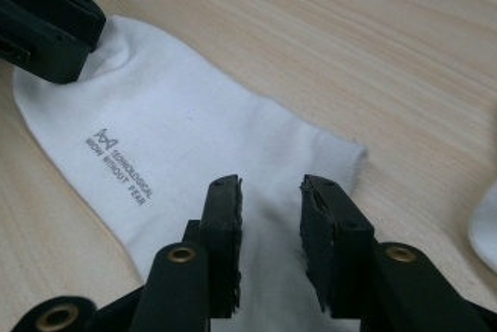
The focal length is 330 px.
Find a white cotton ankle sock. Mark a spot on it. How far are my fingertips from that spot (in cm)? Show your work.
Where the fingertips would meet: at (267, 200), depth ~ 11.2 cm
White cotton ankle sock: at (153, 128), depth ~ 14.2 cm
Forward = object depth - fingertip depth = 14.2 - 11.2 = 3.0 cm
Right of the fingertips ~ -4.7 cm
Down from the fingertips ~ -3.0 cm
Total distance = sqrt(forward**2 + right**2 + down**2) = sqrt(3.0**2 + (-4.7)**2 + (-3.0)**2) = 6.3 cm
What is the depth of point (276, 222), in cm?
9.8
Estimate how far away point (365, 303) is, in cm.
6.9
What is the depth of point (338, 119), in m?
0.14
